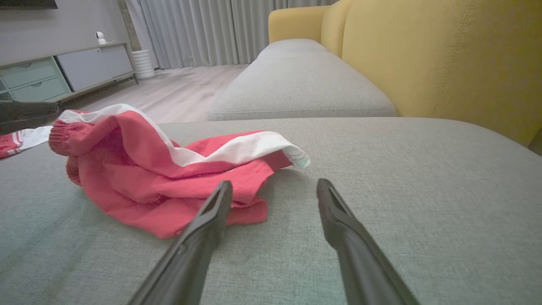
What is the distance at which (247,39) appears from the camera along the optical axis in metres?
3.320

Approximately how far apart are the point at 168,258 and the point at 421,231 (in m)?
0.194

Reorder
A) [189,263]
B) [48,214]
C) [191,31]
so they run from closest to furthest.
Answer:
1. [189,263]
2. [48,214]
3. [191,31]

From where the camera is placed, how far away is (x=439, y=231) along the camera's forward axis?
173 millimetres

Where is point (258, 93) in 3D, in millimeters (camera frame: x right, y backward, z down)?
(-37, -623, -227)

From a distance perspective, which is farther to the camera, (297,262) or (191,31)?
(191,31)

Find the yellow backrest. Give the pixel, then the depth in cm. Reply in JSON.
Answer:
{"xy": [445, 59], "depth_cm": 43.3}

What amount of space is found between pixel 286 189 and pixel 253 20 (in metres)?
3.763

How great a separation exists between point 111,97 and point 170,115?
3.901 feet

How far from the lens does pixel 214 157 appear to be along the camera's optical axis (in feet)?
0.656

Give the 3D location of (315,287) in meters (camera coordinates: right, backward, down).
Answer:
(0.031, -0.145, 0.083)

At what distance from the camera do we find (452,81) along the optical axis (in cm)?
44.0

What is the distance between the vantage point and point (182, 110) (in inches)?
66.31

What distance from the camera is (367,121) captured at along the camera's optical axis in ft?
1.226

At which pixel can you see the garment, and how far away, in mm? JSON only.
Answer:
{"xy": [169, 169], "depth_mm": 194}

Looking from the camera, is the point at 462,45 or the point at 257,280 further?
the point at 462,45

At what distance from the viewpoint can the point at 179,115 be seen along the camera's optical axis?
1.603m

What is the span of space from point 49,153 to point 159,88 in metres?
2.464

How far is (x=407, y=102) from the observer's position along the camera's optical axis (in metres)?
0.549
